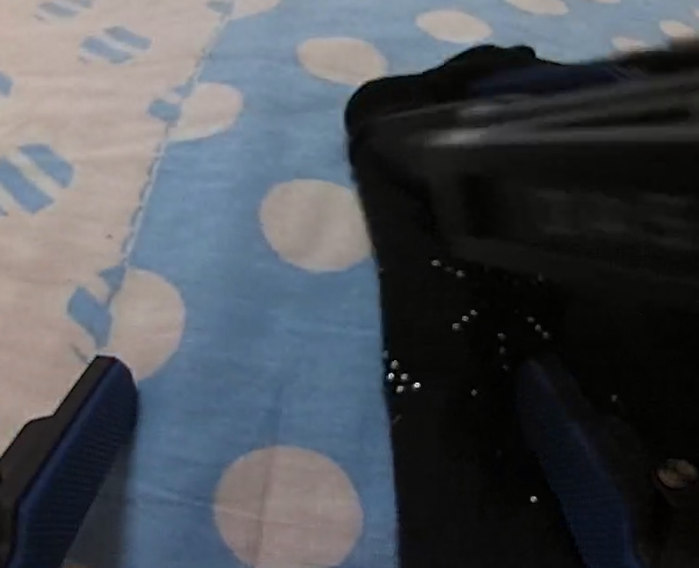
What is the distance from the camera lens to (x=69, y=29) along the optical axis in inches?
7.36

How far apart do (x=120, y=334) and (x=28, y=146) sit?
0.076 meters

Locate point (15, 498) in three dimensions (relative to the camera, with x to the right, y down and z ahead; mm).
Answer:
(-49, 34, 66)

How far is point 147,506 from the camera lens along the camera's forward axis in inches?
3.80

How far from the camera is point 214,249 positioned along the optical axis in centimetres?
13.1

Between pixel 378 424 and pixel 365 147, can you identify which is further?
pixel 365 147

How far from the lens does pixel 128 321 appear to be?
11.8 centimetres

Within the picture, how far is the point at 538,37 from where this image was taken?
205 mm

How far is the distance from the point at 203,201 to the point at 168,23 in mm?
102

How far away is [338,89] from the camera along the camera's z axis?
17.0cm

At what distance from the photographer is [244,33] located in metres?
0.188

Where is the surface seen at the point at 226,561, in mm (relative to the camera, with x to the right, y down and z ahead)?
(-23, 55, 95)

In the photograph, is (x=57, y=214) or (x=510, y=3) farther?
(x=510, y=3)

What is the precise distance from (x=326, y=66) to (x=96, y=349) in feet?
0.399

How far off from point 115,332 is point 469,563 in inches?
3.57

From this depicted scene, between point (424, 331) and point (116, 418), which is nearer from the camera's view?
point (116, 418)

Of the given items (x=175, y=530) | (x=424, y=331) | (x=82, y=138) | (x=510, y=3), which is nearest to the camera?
(x=175, y=530)

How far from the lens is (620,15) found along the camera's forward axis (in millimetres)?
232

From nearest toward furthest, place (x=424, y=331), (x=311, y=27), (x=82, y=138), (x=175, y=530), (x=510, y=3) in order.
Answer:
1. (x=175, y=530)
2. (x=424, y=331)
3. (x=82, y=138)
4. (x=311, y=27)
5. (x=510, y=3)

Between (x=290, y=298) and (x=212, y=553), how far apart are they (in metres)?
0.060

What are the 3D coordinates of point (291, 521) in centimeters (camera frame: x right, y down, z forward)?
(-1.1, 4.7, 10.0)

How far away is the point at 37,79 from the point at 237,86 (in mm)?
77

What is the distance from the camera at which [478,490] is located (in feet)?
0.342
